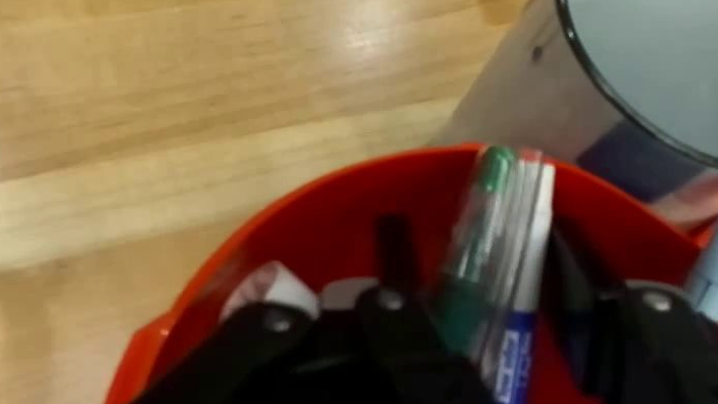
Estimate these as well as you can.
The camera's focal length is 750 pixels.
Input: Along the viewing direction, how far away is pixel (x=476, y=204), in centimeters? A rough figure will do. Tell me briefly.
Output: The estimated depth of pixel (x=476, y=204) from the camera is 16 centimeters.
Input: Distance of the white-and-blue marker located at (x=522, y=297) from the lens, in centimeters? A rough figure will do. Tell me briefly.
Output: The white-and-blue marker located at (x=522, y=297) is at a depth of 15 centimeters.
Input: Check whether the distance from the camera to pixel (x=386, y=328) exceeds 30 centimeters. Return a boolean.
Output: false
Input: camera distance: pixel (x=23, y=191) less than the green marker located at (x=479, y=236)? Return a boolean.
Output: false
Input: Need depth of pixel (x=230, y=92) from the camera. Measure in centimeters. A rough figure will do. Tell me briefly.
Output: From the viewpoint of this photo, pixel (x=230, y=92) is 24 centimeters away.
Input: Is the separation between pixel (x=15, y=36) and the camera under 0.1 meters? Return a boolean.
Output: false
